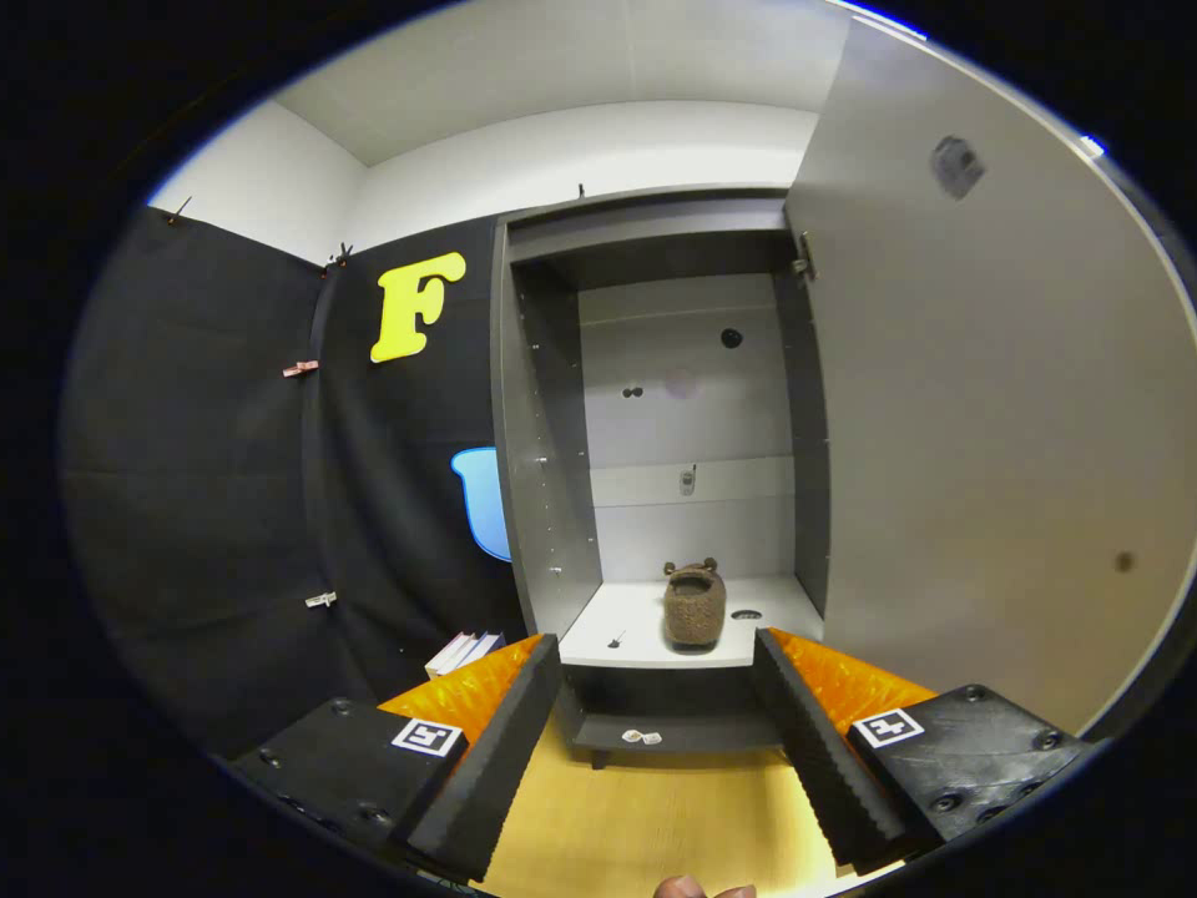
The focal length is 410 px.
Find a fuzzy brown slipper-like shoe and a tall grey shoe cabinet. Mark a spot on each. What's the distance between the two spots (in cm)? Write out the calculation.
Fuzzy brown slipper-like shoe: at (695, 605), depth ≈ 43.1 cm
Tall grey shoe cabinet: at (540, 474), depth ≈ 47.3 cm
Gap in the image plane ≈ 24.6 cm
Depth gap = 47.3 - 43.1 = 4.2 cm
Distance = √(gap in the image plane² + depth gap²) = √(24.6² + 4.2²) = 25.0 cm
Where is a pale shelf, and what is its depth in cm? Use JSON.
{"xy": [627, 617], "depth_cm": 52.0}
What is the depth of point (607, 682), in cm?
60.1
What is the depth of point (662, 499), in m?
0.662
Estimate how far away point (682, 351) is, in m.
0.633
